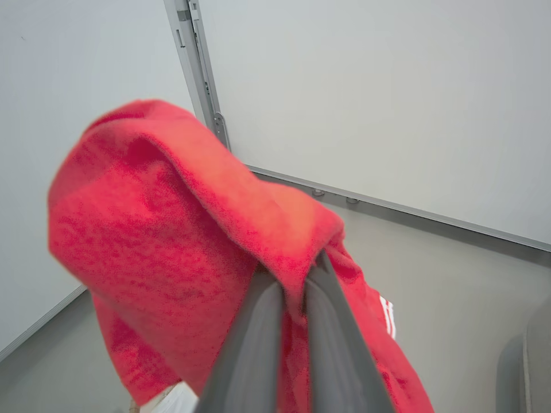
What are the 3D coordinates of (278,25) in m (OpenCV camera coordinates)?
(0.006, -0.381, 0.585)

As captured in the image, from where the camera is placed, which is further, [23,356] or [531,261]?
[531,261]

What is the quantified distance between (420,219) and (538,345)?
0.441 m

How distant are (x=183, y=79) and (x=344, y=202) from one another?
1.757 feet

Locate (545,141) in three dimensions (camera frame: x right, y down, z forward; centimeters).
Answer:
(46.8, -11.2, 45.8)

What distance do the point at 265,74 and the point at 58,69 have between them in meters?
0.406

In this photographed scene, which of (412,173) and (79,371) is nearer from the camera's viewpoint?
(79,371)

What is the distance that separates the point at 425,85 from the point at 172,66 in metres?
0.517

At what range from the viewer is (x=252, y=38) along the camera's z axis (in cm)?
63.3

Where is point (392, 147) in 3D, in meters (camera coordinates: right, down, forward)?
(0.259, -0.129, 0.612)

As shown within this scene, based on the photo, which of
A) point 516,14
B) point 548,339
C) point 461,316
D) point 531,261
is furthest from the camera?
point 531,261

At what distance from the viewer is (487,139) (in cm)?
50.6

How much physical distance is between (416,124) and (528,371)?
441 mm

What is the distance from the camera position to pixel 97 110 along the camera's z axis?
1.676 feet

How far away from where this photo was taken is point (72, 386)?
18.88 inches

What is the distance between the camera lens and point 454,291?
0.579 meters

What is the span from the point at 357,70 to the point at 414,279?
460mm

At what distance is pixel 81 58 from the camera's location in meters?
0.461

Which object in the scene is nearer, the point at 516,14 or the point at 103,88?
the point at 516,14

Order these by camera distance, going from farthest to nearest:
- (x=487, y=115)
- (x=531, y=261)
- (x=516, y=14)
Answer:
1. (x=531, y=261)
2. (x=487, y=115)
3. (x=516, y=14)

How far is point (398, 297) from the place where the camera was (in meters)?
0.580

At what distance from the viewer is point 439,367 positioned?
1.541 ft

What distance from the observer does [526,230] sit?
55.9cm
